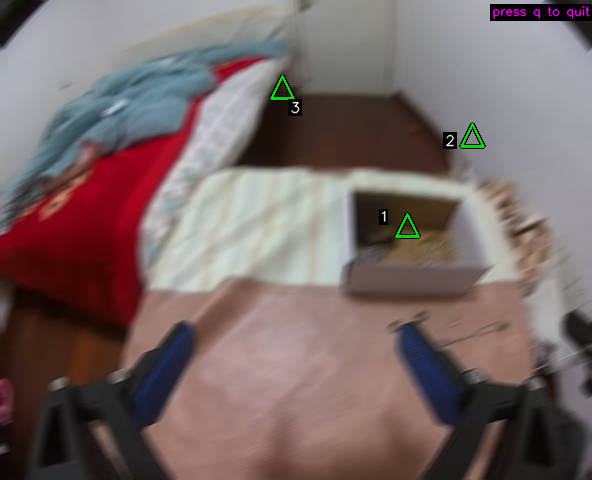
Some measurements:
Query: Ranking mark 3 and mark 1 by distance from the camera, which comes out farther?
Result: mark 3
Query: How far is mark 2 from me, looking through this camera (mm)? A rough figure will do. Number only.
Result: 1013
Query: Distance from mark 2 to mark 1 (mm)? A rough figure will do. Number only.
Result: 1163
